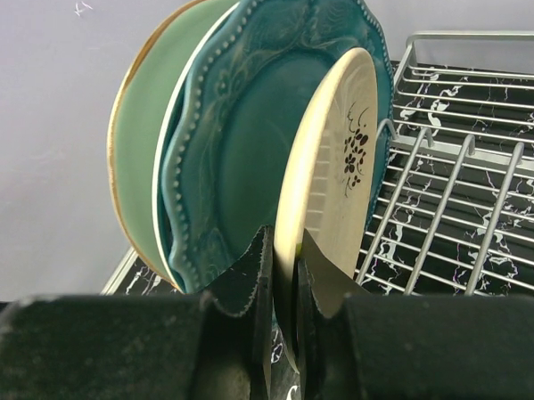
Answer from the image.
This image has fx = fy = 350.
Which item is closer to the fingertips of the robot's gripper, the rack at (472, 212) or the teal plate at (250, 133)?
The teal plate.
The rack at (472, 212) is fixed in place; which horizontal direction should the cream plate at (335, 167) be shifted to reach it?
Right.
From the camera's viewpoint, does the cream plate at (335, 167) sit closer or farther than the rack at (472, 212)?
Closer.
